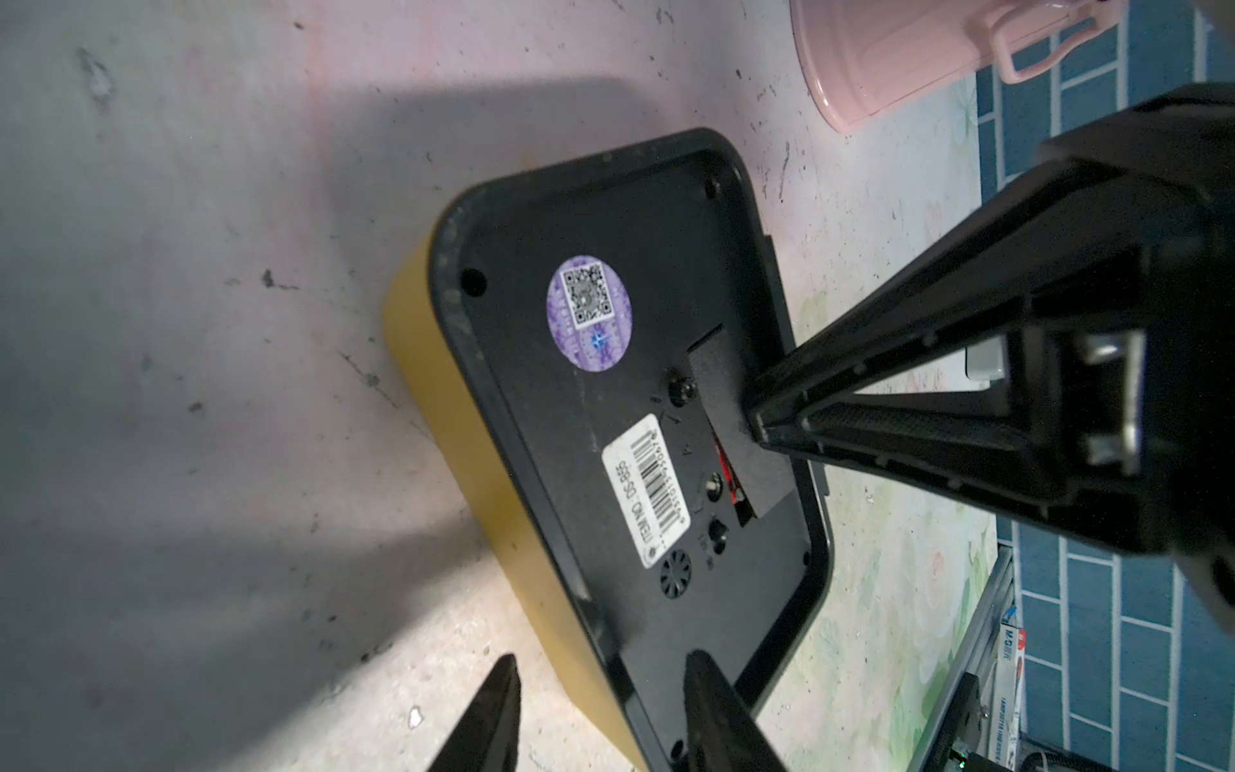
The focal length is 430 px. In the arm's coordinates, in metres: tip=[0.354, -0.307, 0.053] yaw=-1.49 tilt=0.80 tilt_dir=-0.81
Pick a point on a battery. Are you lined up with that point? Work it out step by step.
Battery: at (725, 469)
Where the gripper would land, going straight down: (605, 654)
Error right in the image ~ 0.046 m
Error up in the image ~ 0.033 m
Image right, in the arm's axes = (cos(yaw), sin(yaw)) = (cos(-1.49), sin(-1.49)) = (0.081, -0.997)
Image up, in the arm's axes = (-sin(yaw), cos(yaw)) = (0.997, 0.081)
Move = error right * image right + error up * image up = 0.046 * (0.081, -0.997) + 0.033 * (0.997, 0.081) = (0.037, -0.043) m
New position = tip + move = (0.354, -0.307) + (0.037, -0.043) = (0.391, -0.350) m
Distance to move = sqrt(0.037**2 + (-0.043)**2) = 0.057 m
Lined up (within 0.02 m)? 0.057 >= 0.02, so no
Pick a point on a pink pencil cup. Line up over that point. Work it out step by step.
Pink pencil cup: at (888, 53)
Where the gripper would land, going straight down: (605, 654)
Error right in the image ~ 0.159 m
Error up in the image ~ 0.198 m
Image right, in the arm's axes = (cos(yaw), sin(yaw)) = (cos(-1.49), sin(-1.49)) = (0.081, -0.997)
Image up, in the arm's axes = (-sin(yaw), cos(yaw)) = (0.997, 0.081)
Move = error right * image right + error up * image up = 0.159 * (0.081, -0.997) + 0.198 * (0.997, 0.081) = (0.210, -0.142) m
New position = tip + move = (0.354, -0.307) + (0.210, -0.142) = (0.564, -0.449) m
Distance to move = sqrt(0.210**2 + (-0.142)**2) = 0.254 m
Lined up before moving (within 0.02 m)? 0.254 >= 0.02, so no
